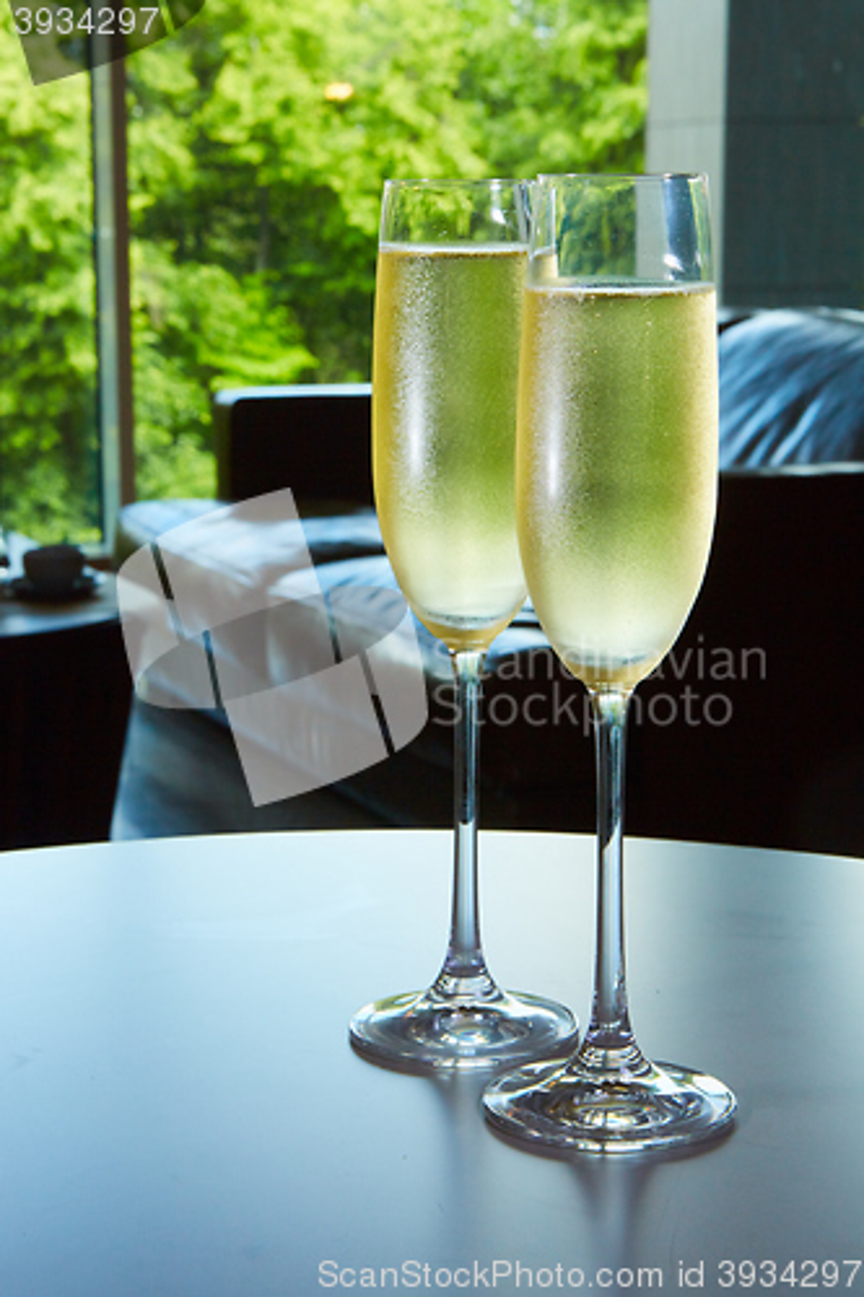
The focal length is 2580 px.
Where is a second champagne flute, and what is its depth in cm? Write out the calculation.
Position in the image: (452, 553)
Edge pixels: (444, 188), (468, 1067)
Span in pixels = sqrt((468 - 444)^2 + (1067 - 188)^2) = 879 px
Real span: about 23.8 cm
Distance from the camera = focal length * real span / span in pixels = 2580 * 23.8 / 879 = 69.9 cm
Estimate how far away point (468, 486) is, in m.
0.696
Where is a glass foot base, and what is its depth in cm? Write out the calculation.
Position in the image: (608, 1108)
Edge pixels: (483, 1106), (732, 1111)
Span in pixels = sqrt((732 - 483)^2 + (1111 - 1106)^2) = 249 px
Real span: about 6.0 cm
Distance from the camera = focal length * real span / span in pixels = 2580 * 6.0 / 249 = 62.2 cm
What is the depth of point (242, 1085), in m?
0.636
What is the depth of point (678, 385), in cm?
61.9
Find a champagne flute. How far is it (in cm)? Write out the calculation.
Position in the image: (616, 566)
Edge pixels: (608, 1150), (624, 177)
Span in pixels = sqrt((624 - 608)^2 + (1150 - 177)^2) = 973 px
Real span: about 23.4 cm
Distance from the camera = focal length * real span / span in pixels = 2580 * 23.4 / 973 = 62.0 cm
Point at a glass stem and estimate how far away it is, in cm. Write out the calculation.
Position in the image: (611, 924)
Edge pixels: (611, 691), (611, 1072)
Span in pixels = 1072 - 691 = 381 px
Real span: about 9.4 cm
Distance from the camera = focal length * real span / span in pixels = 2580 * 9.4 / 381 = 63.7 cm
